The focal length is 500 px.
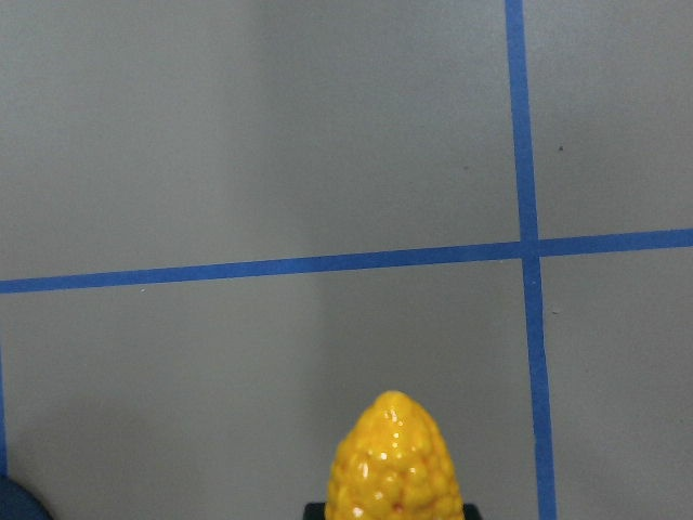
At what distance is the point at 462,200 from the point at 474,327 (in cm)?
7.7

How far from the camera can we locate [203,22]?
34.3 cm

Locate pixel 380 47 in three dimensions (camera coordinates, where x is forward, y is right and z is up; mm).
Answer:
(315, 21, 133)

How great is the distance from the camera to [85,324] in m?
0.366

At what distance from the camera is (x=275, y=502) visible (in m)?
0.333

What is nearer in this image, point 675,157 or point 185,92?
point 675,157

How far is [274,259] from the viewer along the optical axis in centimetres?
33.3

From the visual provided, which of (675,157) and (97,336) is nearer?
(675,157)

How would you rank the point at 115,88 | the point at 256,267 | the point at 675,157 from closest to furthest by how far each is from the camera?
the point at 675,157, the point at 256,267, the point at 115,88

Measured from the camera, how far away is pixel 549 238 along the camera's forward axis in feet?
0.964

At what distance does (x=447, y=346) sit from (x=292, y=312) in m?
0.102

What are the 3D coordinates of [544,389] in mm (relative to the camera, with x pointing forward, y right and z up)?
(295, 117, -77)

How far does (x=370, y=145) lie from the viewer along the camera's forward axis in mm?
317

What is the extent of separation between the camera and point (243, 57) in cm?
33.6

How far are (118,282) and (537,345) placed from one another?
28.7cm

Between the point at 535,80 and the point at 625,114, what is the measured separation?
0.176 feet

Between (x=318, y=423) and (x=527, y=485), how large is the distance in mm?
132

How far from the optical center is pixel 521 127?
0.974 feet

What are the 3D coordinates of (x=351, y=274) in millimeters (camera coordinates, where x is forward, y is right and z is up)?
(321, 3, -11)

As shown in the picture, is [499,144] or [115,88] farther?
[115,88]

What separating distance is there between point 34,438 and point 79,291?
11.9cm

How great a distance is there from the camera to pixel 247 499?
0.338 meters

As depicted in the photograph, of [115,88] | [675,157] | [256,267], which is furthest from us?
[115,88]
